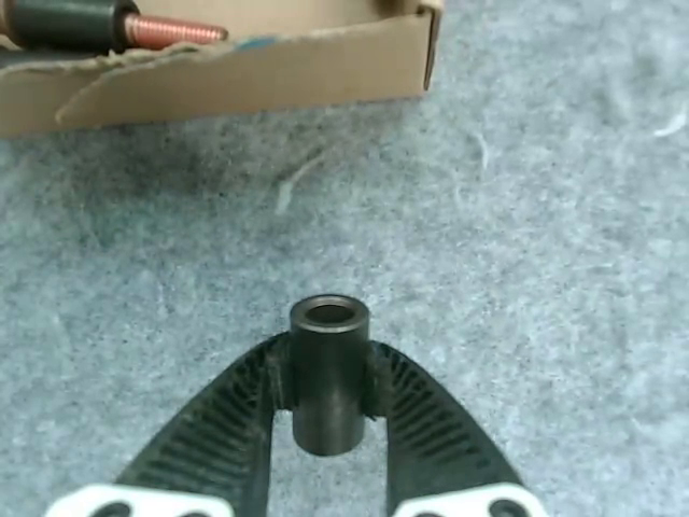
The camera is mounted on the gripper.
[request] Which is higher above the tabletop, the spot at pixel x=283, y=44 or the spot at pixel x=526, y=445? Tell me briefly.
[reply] The spot at pixel x=283, y=44 is higher.
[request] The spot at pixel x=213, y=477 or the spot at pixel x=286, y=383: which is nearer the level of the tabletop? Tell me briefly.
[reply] The spot at pixel x=286, y=383 is lower.
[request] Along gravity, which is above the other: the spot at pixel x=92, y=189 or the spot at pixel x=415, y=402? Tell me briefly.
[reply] It's the spot at pixel x=415, y=402.
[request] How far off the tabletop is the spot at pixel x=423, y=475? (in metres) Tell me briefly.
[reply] Its height is 0.070 m.
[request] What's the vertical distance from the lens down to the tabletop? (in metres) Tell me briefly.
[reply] The camera is at 0.154 m.
